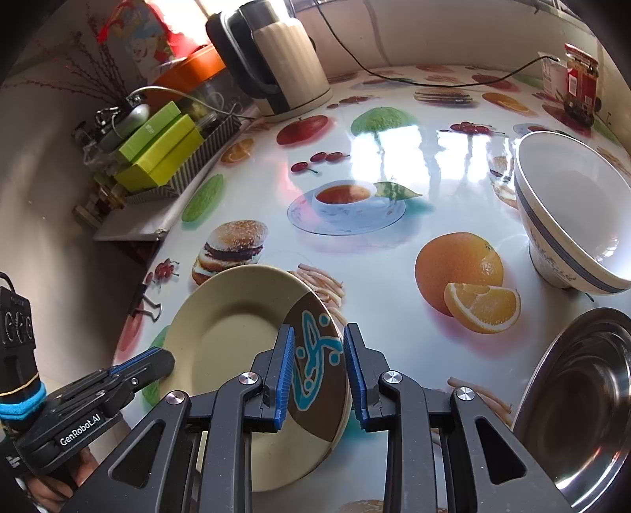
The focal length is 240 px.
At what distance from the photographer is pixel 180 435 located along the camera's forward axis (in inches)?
1.93

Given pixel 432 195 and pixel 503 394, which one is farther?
pixel 432 195

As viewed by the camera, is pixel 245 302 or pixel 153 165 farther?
pixel 153 165

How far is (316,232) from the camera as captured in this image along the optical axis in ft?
0.666

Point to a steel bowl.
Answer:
[580, 403]

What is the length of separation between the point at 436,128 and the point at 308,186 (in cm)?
16.7

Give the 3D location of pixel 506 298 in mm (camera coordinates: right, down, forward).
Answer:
(123, 20, 118)

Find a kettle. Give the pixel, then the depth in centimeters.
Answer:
(284, 67), 28.2 centimeters

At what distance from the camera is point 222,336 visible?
156 mm

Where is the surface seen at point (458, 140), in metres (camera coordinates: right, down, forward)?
(0.153, -0.136, 0.199)

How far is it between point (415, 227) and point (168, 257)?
0.963 ft

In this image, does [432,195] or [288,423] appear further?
[432,195]

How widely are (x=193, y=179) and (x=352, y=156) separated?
30.9 centimetres

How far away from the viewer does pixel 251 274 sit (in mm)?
150

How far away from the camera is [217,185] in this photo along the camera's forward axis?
32.0 centimetres

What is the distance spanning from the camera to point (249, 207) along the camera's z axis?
0.260 metres

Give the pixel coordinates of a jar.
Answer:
[582, 79]

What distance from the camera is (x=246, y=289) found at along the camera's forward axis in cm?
15.2

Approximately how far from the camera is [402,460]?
4.1 cm

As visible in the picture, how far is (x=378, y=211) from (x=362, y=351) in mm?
130
